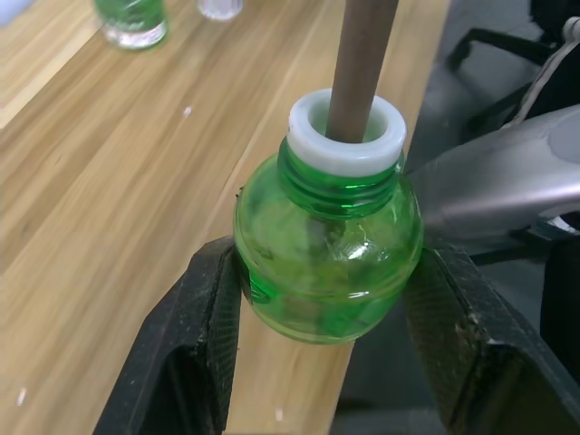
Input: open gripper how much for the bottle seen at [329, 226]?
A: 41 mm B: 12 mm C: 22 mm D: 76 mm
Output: A
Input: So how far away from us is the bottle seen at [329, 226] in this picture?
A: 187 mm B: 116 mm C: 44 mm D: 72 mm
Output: D
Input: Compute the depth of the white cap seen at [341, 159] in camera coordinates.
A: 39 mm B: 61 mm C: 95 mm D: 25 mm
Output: B
